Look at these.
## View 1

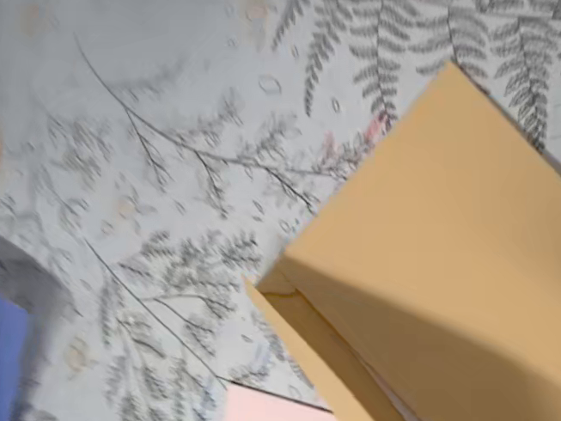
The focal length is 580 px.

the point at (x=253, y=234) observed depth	24 cm
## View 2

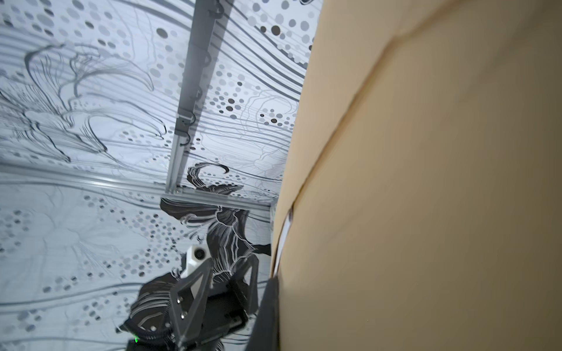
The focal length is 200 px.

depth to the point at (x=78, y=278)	55 cm
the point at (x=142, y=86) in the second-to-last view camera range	28 cm
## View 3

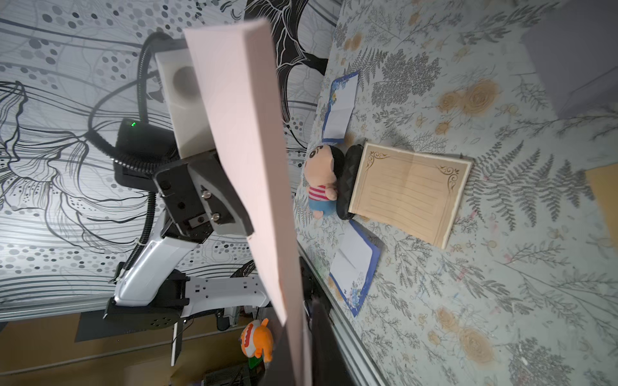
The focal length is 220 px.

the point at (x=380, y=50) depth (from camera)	48 cm
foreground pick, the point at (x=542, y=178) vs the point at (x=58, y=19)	the point at (x=542, y=178)
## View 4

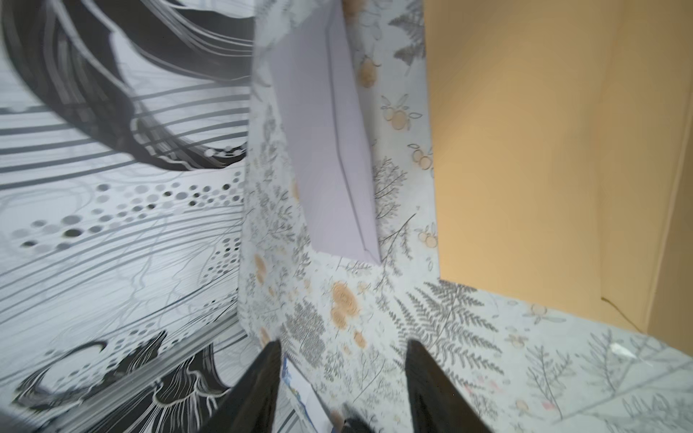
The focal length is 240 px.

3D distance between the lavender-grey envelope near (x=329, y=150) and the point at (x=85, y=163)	28 cm
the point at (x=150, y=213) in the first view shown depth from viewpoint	27 cm
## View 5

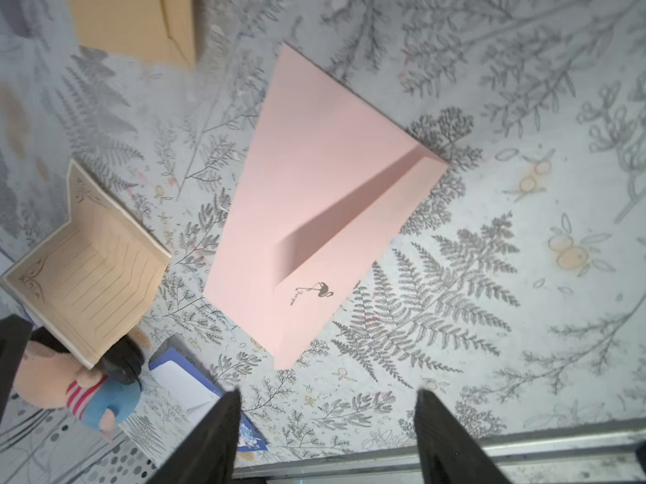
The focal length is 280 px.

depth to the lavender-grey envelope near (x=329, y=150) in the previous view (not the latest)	25 cm
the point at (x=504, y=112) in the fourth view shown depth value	14 cm
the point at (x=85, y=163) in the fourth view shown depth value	27 cm
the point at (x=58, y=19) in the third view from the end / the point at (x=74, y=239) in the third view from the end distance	52 cm
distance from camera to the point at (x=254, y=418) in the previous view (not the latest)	7 cm
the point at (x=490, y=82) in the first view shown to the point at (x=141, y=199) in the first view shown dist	15 cm
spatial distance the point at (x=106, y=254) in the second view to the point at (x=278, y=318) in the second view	78 cm
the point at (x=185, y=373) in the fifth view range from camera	34 cm
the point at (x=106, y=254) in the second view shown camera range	60 cm
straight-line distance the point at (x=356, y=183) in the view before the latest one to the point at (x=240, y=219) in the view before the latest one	35 cm
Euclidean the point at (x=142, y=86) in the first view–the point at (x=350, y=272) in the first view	12 cm
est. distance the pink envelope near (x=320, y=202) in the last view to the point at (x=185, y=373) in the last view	28 cm
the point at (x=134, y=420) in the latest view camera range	53 cm
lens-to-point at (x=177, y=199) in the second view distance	78 cm
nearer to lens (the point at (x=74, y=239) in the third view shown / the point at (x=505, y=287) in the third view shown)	the point at (x=505, y=287) in the third view shown
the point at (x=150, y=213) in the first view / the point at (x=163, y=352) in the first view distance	5 cm
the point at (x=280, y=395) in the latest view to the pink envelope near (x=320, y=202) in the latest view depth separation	11 cm
